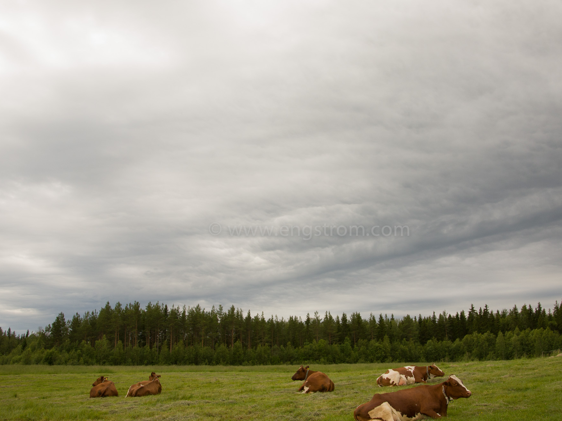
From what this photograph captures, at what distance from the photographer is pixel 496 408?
1259 cm

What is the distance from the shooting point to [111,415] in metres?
15.2

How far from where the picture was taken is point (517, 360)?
3366cm

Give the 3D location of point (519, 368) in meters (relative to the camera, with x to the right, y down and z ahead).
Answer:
(15.84, 10.60, 23.09)

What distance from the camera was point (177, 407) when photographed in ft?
54.0

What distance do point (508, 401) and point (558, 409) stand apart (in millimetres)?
2452

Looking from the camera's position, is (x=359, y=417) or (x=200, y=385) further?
(x=200, y=385)

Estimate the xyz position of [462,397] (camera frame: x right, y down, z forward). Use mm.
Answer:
(7268, 7521, 13997)

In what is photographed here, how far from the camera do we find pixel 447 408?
43.8ft

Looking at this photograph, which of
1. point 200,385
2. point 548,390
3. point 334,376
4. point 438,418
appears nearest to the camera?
point 438,418

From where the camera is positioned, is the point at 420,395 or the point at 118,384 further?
the point at 118,384

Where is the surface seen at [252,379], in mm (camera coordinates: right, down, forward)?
(-2184, 14016, 30129)

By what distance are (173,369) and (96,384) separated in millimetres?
34072

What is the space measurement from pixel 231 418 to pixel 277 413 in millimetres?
1769

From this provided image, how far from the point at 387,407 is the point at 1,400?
62.1 feet

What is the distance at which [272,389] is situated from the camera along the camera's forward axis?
882 inches

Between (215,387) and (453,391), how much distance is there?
15.7 meters

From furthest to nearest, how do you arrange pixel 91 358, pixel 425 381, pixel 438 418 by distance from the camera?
pixel 91 358 → pixel 425 381 → pixel 438 418

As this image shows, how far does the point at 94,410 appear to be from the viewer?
1596 cm

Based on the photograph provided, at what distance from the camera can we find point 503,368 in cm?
2471

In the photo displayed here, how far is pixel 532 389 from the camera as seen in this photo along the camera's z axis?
15.1 metres

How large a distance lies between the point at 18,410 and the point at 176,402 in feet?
20.5

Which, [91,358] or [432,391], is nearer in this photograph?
[432,391]
